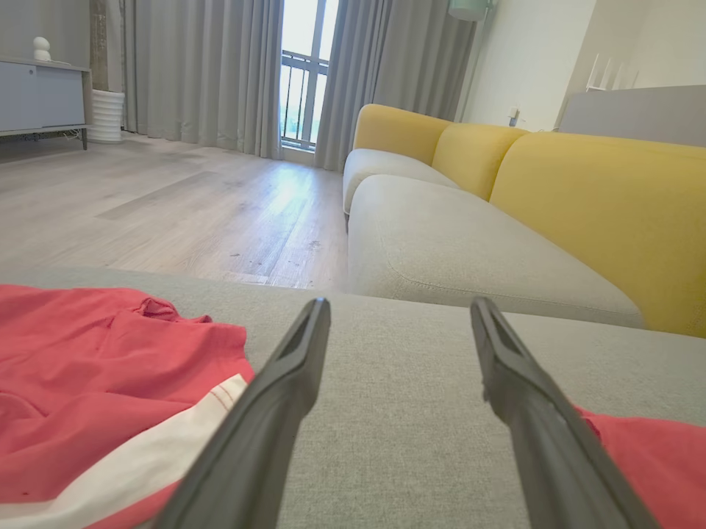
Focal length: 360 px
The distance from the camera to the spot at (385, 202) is 105.2 cm.
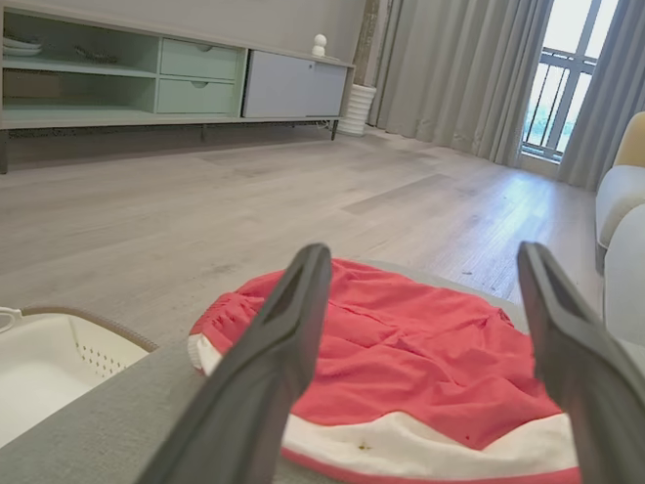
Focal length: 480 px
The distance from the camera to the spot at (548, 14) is 317.2 cm.
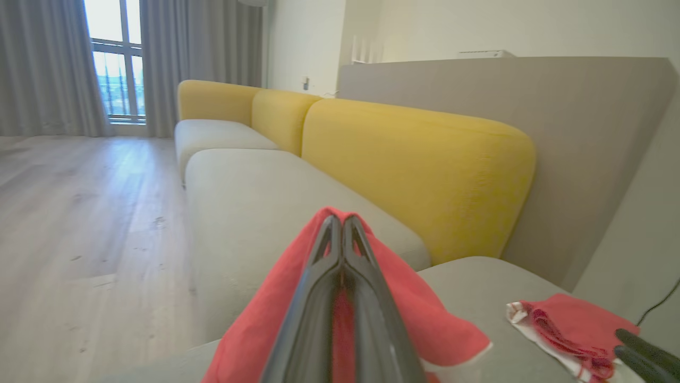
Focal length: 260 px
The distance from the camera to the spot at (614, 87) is 63.6 cm.
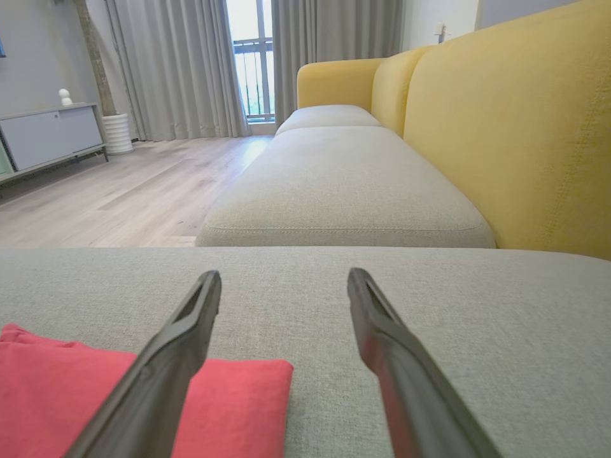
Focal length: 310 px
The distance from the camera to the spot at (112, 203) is 172.0 cm.
